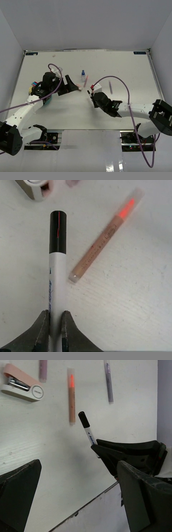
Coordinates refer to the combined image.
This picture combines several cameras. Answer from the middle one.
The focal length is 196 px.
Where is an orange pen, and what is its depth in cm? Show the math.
Position in the image: (104, 234)
Edge pixels: (72, 280), (140, 190)
Size in pixels = sqrt((140 - 72)**2 + (280 - 190)**2) = 113 px
Actual size ~ 12.6 cm
Depth = focal length * actual size / size in pixels = 196 * 12.6 / 113 = 21.9 cm
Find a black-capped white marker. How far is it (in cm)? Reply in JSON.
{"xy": [56, 271], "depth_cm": 13.5}
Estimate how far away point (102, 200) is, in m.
0.213
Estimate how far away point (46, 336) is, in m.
0.111
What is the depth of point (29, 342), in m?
0.086
